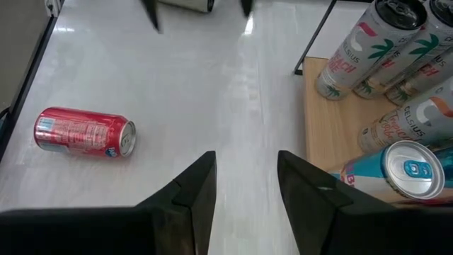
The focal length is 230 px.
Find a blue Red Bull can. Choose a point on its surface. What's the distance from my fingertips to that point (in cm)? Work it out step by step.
Where the fingertips would meet: pixel (247, 167), depth ≈ 10.9 cm
Blue Red Bull can: pixel (397, 174), depth ≈ 20.3 cm
Forward = object depth - fingertip depth = 20.3 - 10.9 = 9.4 cm
Right of the fingertips ≈ 14.3 cm
Down from the fingertips ≈ 2.3 cm
Distance = √(forward² + right² + down²) = √(9.4² + 14.3² + 2.3²) = 17.3 cm
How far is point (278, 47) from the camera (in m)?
0.47
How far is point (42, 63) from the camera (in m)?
0.42
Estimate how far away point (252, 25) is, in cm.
49.2
